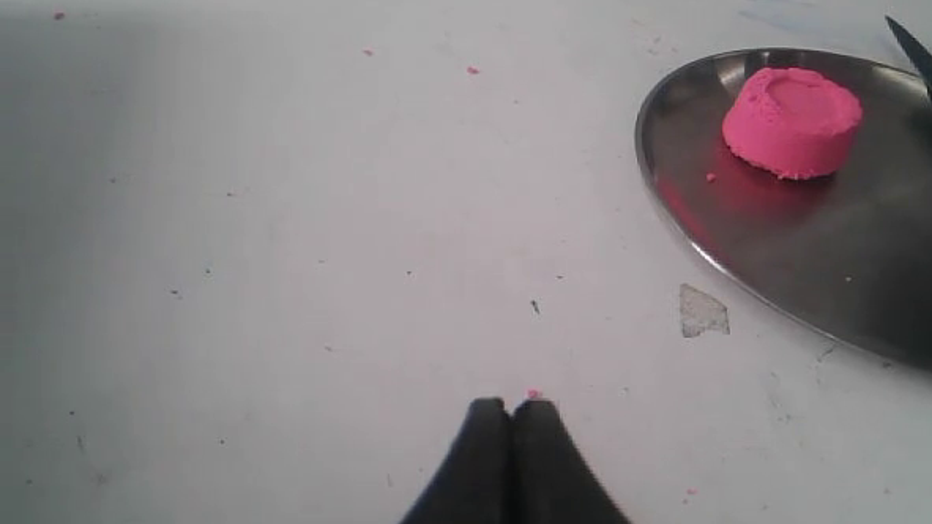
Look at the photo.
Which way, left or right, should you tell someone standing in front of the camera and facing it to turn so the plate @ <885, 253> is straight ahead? left
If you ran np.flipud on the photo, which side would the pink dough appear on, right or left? right
